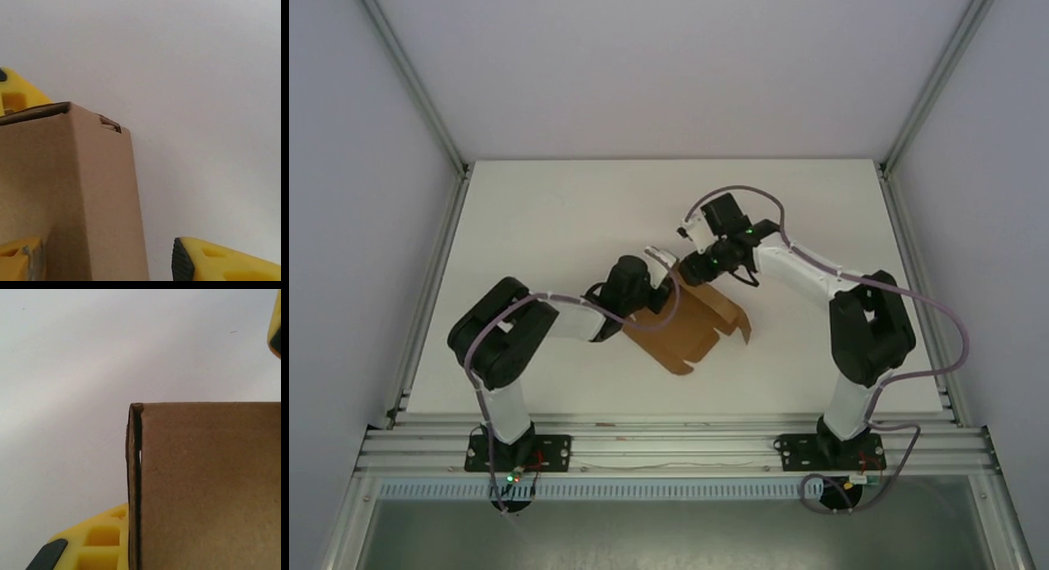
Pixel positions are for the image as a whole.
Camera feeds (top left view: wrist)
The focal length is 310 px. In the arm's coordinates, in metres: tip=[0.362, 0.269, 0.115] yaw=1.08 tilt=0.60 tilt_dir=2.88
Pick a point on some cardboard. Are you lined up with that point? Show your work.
Cardboard: at (90, 208)
Spot straight below the gripper: (132, 221)
Offset right in the picture ≈ -0.007 m
Offset up in the picture ≈ 0.013 m
Picture right, in the arm's axes = (cos(yaw), sin(yaw)) = (cos(1.08), sin(1.08)) = (0.471, 0.882)
Picture up, in the arm's axes = (-sin(yaw), cos(yaw)) = (-0.882, 0.471)
Move = offset right × picture right + offset up × picture up = -0.007 × (0.471, 0.882) + 0.013 × (-0.882, 0.471) = (-0.015, 0.000) m
Target = tip + move = (0.362, 0.269) + (-0.015, 0.000) = (0.347, 0.269) m
Length of the move = √((-0.015)² + 0.000²) = 0.015 m
Lined up (within 0.02 m)? 0.015 < 0.02, so yes
